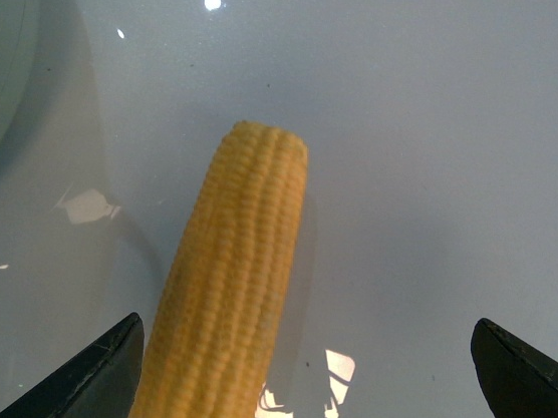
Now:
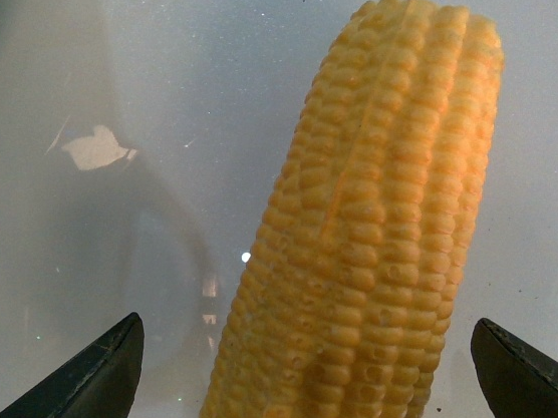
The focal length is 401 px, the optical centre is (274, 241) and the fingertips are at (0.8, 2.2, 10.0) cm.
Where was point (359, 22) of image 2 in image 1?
[231, 132]
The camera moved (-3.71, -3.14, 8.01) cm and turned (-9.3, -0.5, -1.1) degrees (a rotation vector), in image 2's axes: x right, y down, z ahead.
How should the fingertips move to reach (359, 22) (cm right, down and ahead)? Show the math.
In image 1: (231, 132)
Lens distortion: small
Corrected for the turn = (231, 132) rotated by (9.3, 0.5, 1.1) degrees = (235, 57)
Disparity in x = 235 - 359 = -124 px
Pixels from centre = 235 - 274 = -39 px
Depth = (focal length * move right - pixels from centre * move ahead) / disparity = (401 * (-3.71) - (-39) * 8.01) / (-124) = (-1487.71 - (-312.39)) / (-124) = -1175.32 / (-124) = 9.5 cm
Right of the camera = (x - centre x) * depth / focal length = (359 - 274) * 9.5 / 401 = 2.0 cm
Down from the camera = (y - centre y) * depth / focal length = (22 - 241) * 9.5 / 401 = -5.2 cm
From the fingertips = (right, down, depth) - fingertips = (2.0, -5.2, 9.5) - (0.8, 2.2, 10.0) = (1.2, -7.4, -0.5) cm
If I closed now, would that point be between the fingertips? no
